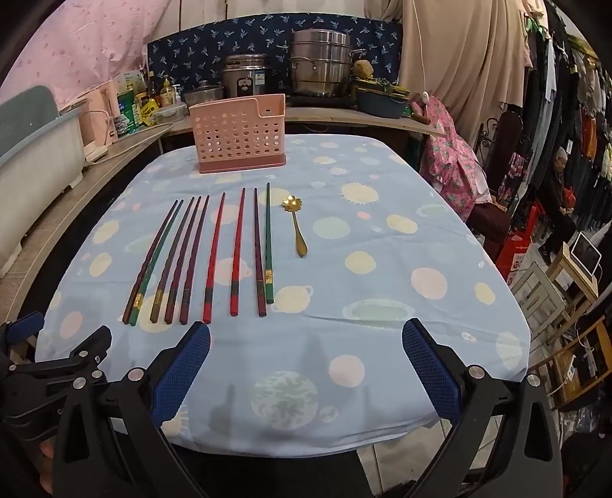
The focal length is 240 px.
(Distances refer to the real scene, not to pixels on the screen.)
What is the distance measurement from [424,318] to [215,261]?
23.9 centimetres

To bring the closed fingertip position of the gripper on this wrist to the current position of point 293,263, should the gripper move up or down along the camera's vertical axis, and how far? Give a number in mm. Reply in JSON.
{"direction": "up", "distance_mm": 30}

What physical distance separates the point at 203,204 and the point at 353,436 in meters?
0.37

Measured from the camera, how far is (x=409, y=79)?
93.2cm

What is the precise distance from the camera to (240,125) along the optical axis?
0.39 m

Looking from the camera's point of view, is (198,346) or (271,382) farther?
(271,382)

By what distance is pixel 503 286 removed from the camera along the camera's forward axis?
9.46 inches

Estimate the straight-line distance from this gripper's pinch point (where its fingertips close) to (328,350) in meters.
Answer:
0.08

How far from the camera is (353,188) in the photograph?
0.39m

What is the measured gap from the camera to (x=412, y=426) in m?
0.15

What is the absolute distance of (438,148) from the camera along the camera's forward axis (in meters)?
0.87

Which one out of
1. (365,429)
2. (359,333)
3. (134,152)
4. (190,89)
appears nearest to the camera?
(365,429)

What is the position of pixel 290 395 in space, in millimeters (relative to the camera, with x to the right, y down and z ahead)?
(-14, 109, 164)

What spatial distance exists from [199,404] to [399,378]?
0.17 metres

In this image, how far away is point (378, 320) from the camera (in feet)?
0.70

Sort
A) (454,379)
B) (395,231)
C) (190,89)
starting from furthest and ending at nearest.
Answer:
(190,89)
(395,231)
(454,379)

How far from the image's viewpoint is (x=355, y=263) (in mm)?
268

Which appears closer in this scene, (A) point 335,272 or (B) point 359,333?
(B) point 359,333

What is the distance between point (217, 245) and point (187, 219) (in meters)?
0.09

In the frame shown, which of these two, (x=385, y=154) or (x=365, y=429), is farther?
(x=385, y=154)

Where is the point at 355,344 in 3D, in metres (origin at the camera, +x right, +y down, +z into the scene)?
(0.042, 0.077, 0.198)

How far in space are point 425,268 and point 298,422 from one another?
218 millimetres

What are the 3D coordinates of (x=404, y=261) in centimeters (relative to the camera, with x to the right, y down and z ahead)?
(11.7, 0.5, 27.0)

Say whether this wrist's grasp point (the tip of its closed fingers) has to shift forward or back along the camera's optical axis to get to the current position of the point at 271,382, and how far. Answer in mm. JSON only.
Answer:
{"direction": "forward", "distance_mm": 42}

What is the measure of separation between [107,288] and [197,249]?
0.471ft

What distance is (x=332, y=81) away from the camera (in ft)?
2.60

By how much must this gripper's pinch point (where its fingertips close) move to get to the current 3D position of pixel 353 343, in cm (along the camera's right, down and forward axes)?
(4.0, 4.0, 6.9)
